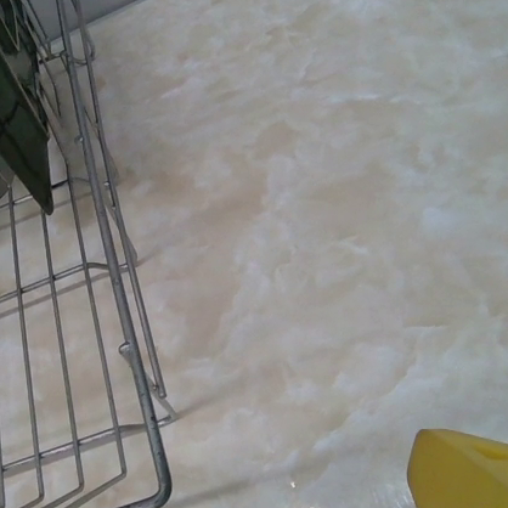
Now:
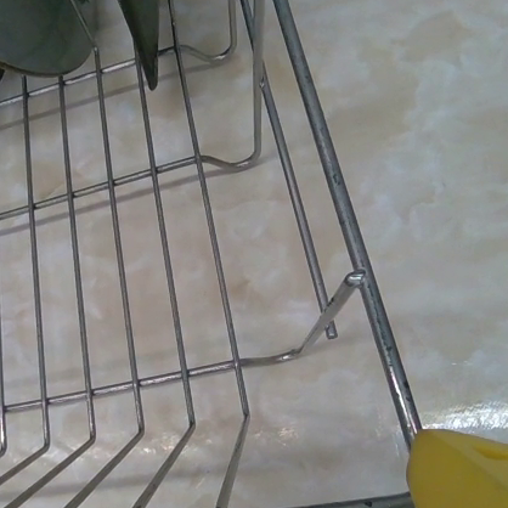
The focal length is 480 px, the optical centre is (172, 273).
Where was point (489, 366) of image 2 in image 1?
[350, 384]
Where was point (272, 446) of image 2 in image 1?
[191, 484]
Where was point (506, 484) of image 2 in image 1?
on the gripper
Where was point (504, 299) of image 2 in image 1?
[353, 328]
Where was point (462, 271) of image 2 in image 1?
[319, 312]
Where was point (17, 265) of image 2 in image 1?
out of view
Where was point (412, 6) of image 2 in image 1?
[256, 120]
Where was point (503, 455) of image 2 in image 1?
on the gripper
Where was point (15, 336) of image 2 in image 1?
out of view
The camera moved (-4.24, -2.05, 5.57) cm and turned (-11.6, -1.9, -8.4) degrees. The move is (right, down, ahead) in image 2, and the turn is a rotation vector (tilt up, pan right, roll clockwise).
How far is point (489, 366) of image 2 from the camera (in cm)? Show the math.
In image 1: (350, 384)
Lens distortion: small
Without the rotation = (350, 384) rotated by (11.6, 1.9, 8.4) degrees = (352, 311)
Disparity in x = 352 - 489 = -137 px
Pixels from centre = 352 - 172 = 180 px
Depth = (focal length × move right - pixels from centre × move ahead) / disparity = (480 × (-4.24) - 180 × 5.57) / (-137) = (-2035.2 - 1002.6) / (-137) = -3037.8 / (-137) = 22.2 cm
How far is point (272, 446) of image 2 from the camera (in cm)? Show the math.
In image 1: (191, 484)
Lens distortion: small
Without the rotation = (191, 484) rotated by (11.6, 1.9, 8.4) degrees = (183, 378)
Disparity in x = 183 - 272 = -89 px
Pixels from centre = 183 - 172 = 11 px
Depth = (focal length × move right - pixels from centre × move ahead) / disparity = (480 × (-4.24) - 11 × 5.57) / (-89) = (-2035.2 - 61.27) / (-89) = -2096.47 / (-89) = 23.6 cm
